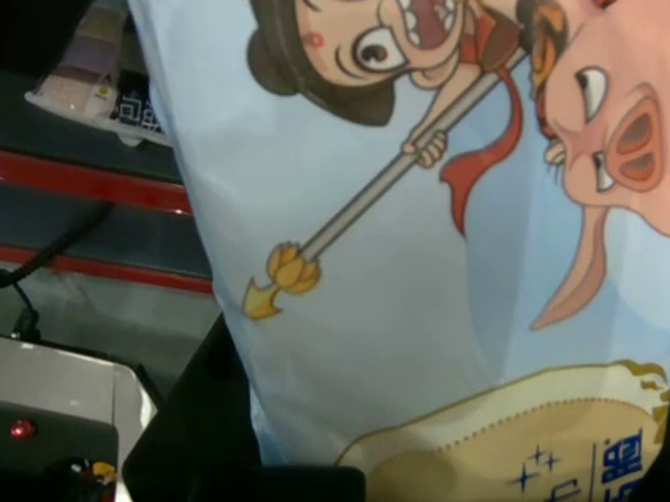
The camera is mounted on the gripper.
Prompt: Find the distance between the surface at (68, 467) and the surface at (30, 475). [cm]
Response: Approx. 5.7 centimeters

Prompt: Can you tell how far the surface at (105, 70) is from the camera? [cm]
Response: Approx. 62.1 centimeters

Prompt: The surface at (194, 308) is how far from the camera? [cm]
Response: Approx. 106.2 centimeters

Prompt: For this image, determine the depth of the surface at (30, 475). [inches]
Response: Approx. 33.9 inches

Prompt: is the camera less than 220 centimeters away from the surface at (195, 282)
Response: Yes

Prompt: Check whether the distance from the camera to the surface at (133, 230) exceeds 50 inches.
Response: No

